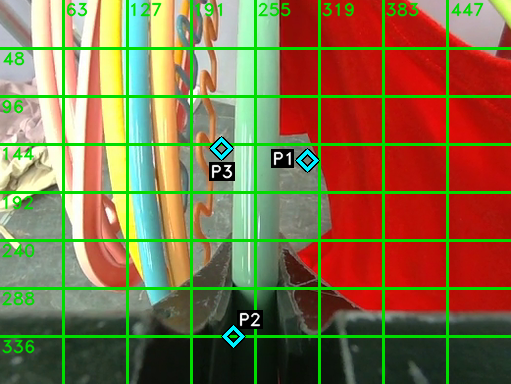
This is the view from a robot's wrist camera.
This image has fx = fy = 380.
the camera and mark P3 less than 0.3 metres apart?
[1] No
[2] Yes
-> 1
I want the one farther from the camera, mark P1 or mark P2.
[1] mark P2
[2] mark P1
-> 2
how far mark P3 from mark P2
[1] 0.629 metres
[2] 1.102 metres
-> 1
